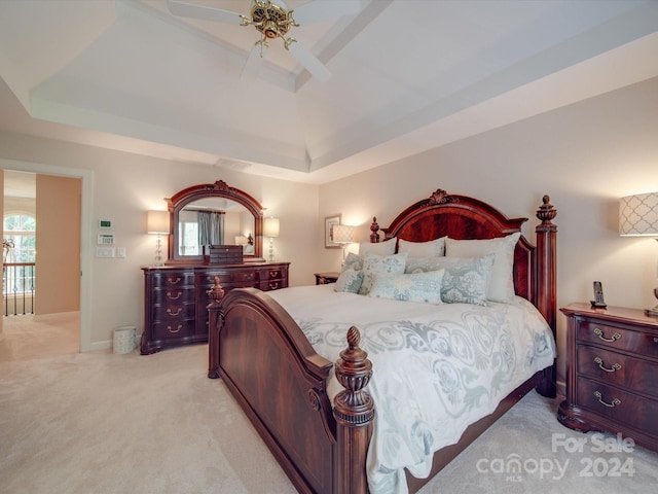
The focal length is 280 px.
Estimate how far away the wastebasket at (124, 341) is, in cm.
323.2
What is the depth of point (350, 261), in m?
3.190
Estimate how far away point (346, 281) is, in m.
2.670
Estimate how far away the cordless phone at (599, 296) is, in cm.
199.0
